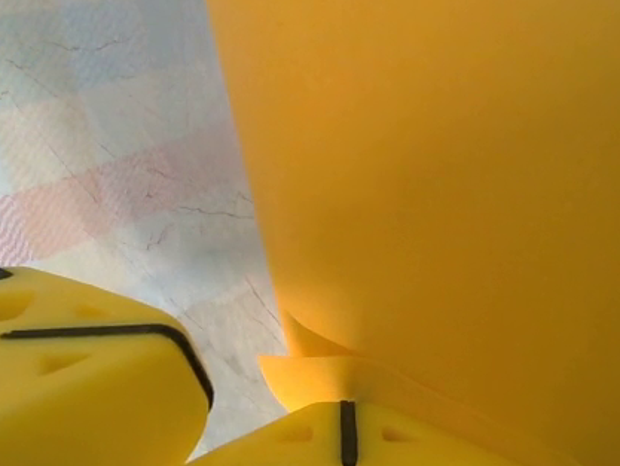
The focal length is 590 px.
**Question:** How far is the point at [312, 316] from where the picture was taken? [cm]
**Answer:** Around 9.5 centimeters

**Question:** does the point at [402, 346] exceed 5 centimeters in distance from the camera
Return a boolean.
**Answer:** True

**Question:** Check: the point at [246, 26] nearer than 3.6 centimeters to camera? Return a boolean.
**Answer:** False

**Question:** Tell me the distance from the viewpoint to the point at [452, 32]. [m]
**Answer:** Around 0.054 meters

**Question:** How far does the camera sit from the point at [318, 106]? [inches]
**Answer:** Around 2.9 inches

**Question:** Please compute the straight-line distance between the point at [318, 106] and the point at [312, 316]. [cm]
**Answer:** Around 3.6 centimeters

